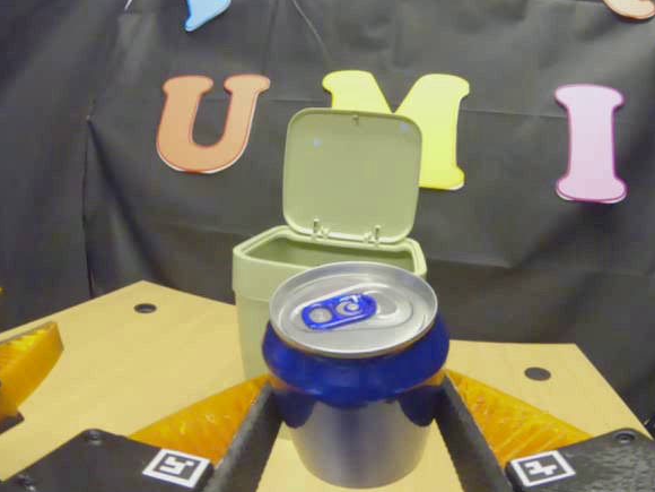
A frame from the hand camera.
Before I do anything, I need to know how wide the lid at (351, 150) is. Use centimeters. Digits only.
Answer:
19.3
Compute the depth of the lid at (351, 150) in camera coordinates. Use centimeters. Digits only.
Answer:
49.2
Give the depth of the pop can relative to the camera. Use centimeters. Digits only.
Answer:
9.6
